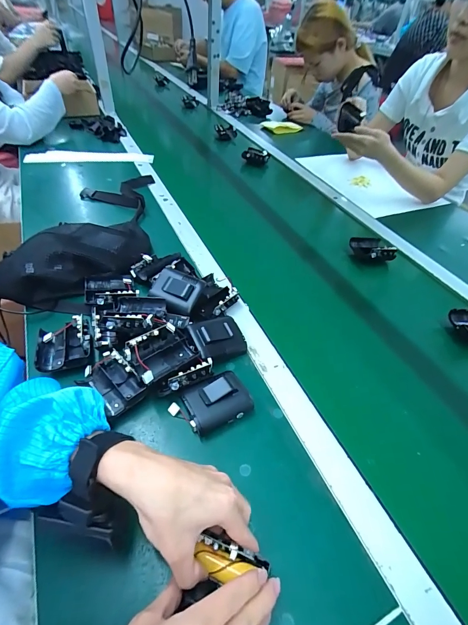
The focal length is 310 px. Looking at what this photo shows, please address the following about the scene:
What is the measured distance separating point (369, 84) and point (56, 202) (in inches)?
44.32

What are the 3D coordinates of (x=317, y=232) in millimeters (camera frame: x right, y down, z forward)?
(266, -255, 1003)

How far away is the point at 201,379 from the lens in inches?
16.47

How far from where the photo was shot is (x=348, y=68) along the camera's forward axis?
1172mm

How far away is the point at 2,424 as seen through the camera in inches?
10.12

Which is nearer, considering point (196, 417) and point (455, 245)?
point (196, 417)

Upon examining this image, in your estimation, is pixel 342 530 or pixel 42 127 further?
pixel 42 127

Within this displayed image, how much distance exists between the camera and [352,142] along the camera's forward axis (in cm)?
72.1

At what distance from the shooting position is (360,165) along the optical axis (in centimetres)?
102.3

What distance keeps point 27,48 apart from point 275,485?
2.110m

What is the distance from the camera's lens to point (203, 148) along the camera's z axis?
126.0 centimetres

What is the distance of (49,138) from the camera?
100.4cm

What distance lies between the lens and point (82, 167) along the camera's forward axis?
0.927 meters

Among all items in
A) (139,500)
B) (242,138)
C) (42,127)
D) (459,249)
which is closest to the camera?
(139,500)

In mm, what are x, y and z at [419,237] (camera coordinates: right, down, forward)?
(488, -198, 828)

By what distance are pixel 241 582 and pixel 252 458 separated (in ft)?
0.425

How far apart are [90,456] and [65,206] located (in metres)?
0.791

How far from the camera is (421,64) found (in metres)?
0.835

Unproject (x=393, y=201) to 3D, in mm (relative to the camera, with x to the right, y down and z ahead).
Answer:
(443, -308, 874)

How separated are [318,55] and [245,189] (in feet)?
1.834

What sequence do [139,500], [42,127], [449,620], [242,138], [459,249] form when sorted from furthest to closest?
[242,138] → [42,127] → [459,249] → [449,620] → [139,500]

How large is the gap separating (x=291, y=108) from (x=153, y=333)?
1.247 meters

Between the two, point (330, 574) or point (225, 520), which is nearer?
point (225, 520)
